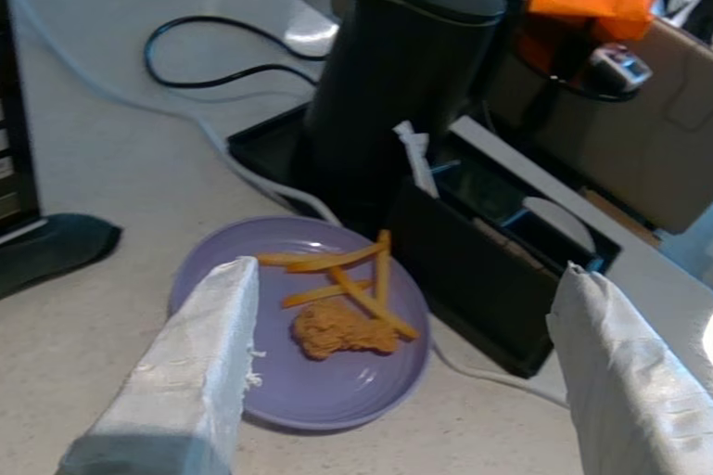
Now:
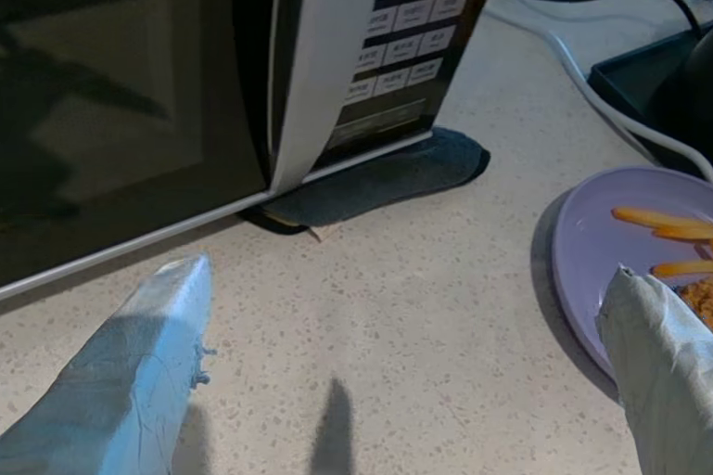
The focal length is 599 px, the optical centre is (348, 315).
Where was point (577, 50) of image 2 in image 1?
[220, 127]
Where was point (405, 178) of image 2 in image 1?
[26, 264]
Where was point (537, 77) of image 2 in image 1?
[182, 154]
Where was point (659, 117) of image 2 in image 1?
[292, 173]
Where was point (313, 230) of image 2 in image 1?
out of view
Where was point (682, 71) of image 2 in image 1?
[301, 133]
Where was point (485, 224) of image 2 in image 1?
[123, 291]
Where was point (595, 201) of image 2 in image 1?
[226, 253]
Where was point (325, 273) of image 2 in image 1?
out of view
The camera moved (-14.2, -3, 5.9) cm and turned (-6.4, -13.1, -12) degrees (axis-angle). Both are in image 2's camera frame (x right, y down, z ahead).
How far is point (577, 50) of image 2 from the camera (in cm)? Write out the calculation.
Match in image 1: (220, 127)
Lens distortion: small
Without the rotation = (220, 127) rotated by (6.4, 13.1, 12) degrees = (405, 45)
Disparity in x = 405 - 577 = -172 px
Pixels from centre = 405 - 348 = 57 px
Depth = (focal length * move right - pixels from centre * move ahead) / disparity = (599 * (-14.2) - 57 * 5.9) / (-172) = (-8505.8 - 336.3) / (-172) = -8842.1 / (-172) = 51.4 cm
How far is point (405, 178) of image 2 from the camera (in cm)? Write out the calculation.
Match in image 1: (26, 264)
Lens distortion: small
Without the rotation = (26, 264) rotated by (6.4, 13.1, 12) degrees = (203, 155)
Disparity in x = 203 - 405 = -202 px
Pixels from centre = 203 - 348 = -145 px
Depth = (focal length * move right - pixels from centre * move ahead) / disparity = (599 * (-14.2) - (-145) * 5.9) / (-202) = (-8505.8 - (-855.5)) / (-202) = -7650.3 / (-202) = 37.9 cm
